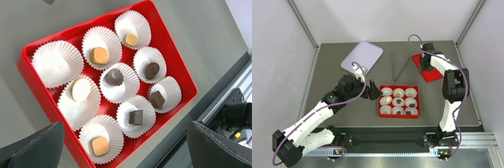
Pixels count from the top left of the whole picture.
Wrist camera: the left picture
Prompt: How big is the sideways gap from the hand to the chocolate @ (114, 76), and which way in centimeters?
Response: Left by 1.8 cm

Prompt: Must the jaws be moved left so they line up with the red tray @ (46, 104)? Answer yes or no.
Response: Yes

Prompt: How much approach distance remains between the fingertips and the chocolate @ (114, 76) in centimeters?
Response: Approximately 18.1 cm

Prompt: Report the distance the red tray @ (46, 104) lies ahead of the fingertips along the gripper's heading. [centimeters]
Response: Approximately 9.7 cm

